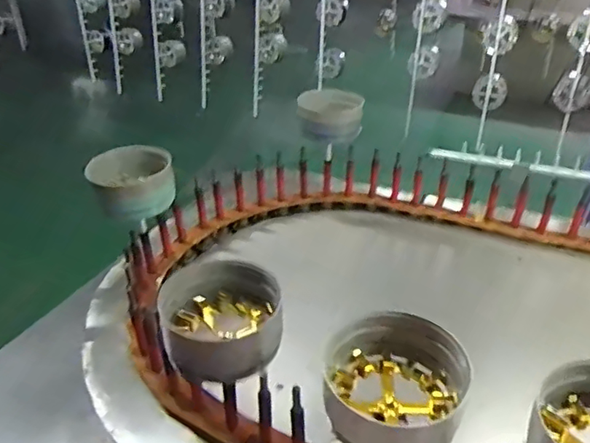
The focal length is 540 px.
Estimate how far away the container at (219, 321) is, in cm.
63.0
